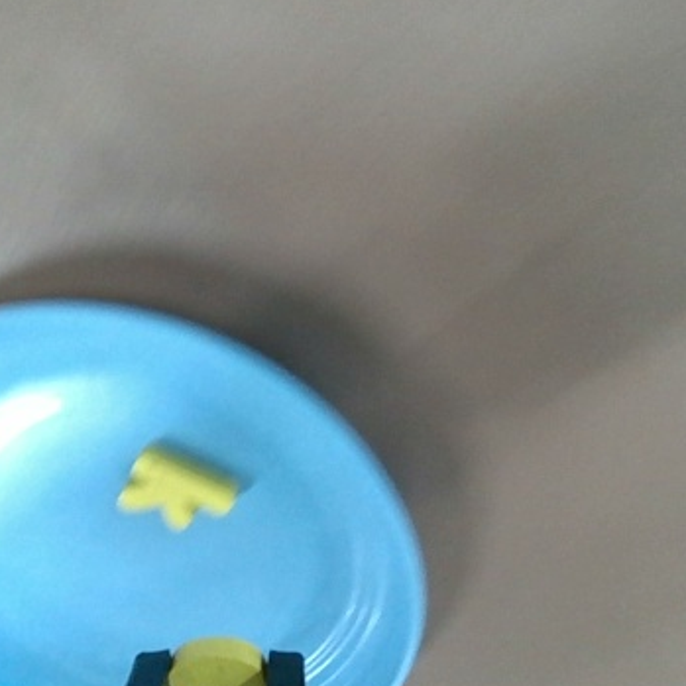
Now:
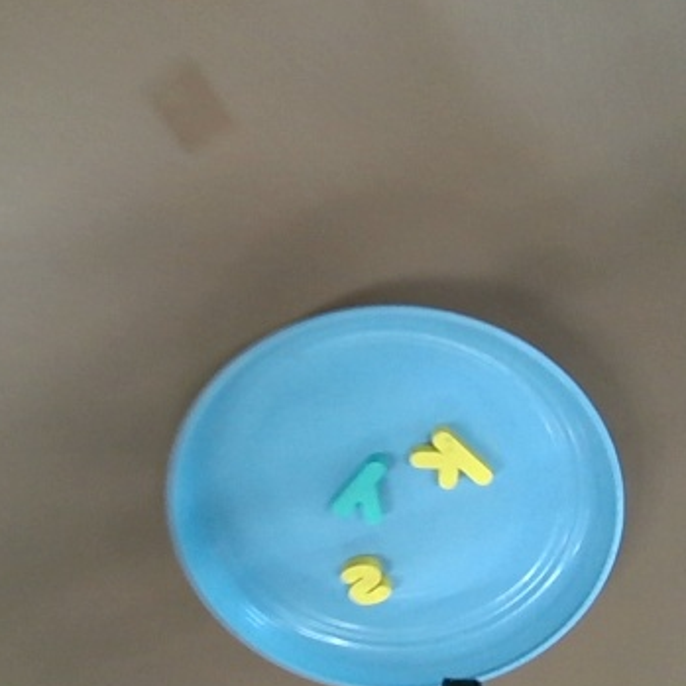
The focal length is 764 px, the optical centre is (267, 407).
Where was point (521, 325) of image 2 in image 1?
[185, 287]
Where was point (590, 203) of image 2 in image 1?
[191, 84]
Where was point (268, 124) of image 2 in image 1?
out of view
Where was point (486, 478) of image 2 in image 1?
[225, 504]
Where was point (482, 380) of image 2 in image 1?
[159, 378]
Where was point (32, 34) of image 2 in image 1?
out of view
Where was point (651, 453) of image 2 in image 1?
[444, 414]
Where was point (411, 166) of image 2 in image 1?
out of view
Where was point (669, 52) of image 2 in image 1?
out of view
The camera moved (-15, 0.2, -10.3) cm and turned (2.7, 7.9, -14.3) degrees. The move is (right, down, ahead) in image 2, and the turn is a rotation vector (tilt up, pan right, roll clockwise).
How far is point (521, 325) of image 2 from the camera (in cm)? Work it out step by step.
Match in image 1: (185, 287)
Lens distortion: small
With the camera's turn undone = (185, 287) rotated by (-2.7, -7.9, 14.3) degrees = (107, 291)
Disparity in x = 107 - 521 = -414 px
Pixels from centre = 107 - 267 = -160 px
Depth = (focal length * move right - pixels from centre * move ahead) / disparity = (764 * (-15) - (-160) * (-10.3)) / (-414) = (-11460 - 1648) / (-414) = -13108 / (-414) = 31.7 cm
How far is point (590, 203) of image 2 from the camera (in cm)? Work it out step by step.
Match in image 1: (191, 84)
Lens distortion: small
With the camera's turn undone = (191, 84) rotated by (-2.7, -7.9, 14.3) degrees = (165, 99)
Disparity in x = 165 - 590 = -425 px
Pixels from centre = 165 - 267 = -102 px
Depth = (focal length * move right - pixels from centre * move ahead) / disparity = (764 * (-15) - (-102) * (-10.3)) / (-425) = (-11460 - 1050.6) / (-425) = -12510.6 / (-425) = 29.4 cm
